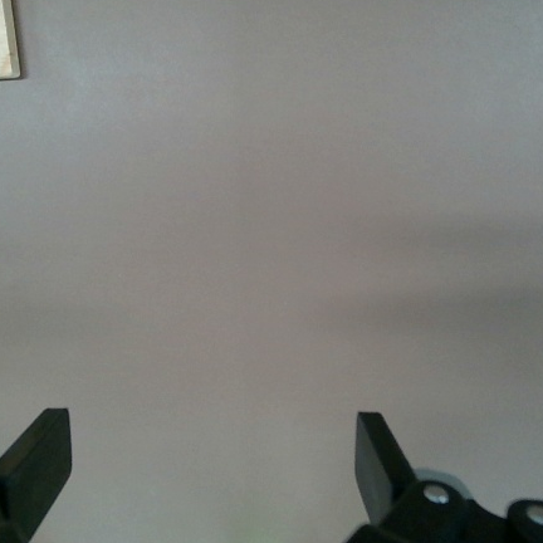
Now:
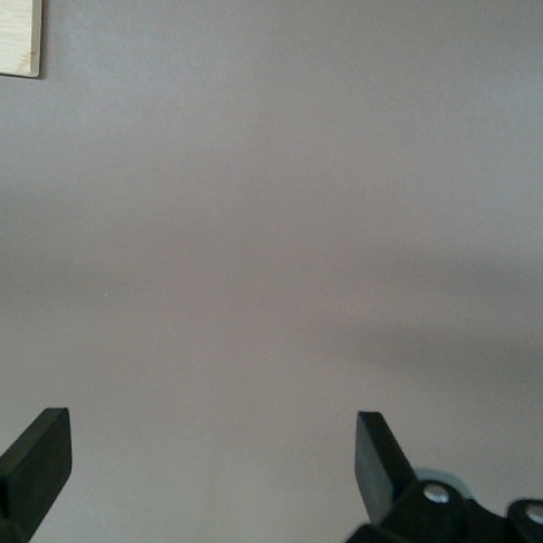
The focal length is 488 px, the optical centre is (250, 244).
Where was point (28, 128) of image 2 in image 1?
[19, 128]
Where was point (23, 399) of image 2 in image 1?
[58, 390]
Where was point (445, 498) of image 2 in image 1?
on the gripper
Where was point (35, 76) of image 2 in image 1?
[17, 76]
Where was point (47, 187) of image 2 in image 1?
[46, 182]
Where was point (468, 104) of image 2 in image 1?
[431, 33]
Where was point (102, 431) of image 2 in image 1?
[139, 407]
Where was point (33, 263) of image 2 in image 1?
[45, 257]
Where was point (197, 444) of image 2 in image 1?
[231, 402]
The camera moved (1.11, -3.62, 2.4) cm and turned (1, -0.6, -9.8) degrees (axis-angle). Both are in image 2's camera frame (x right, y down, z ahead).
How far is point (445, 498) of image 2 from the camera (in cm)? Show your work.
Same point in image 1: it moves with the camera, so can't triangulate
Depth by eye ~ 10.1 cm
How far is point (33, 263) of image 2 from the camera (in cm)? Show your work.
Same point in image 1: (45, 257)
Lens distortion: small
Without the rotation = (45, 257) rotated by (-1, 0.6, 9.8) degrees = (51, 231)
Shift in y = 231 - 263 = -32 px
Pixels from centre = 231 - 244 = -13 px
Depth = (focal length * move down - pixels from centre * move ahead) / shift = (488 * (-3.62) - (-13) * 2.4) / (-32) = (-1766.56 - (-31.2)) / (-32) = -1735.36 / (-32) = 54.2 cm
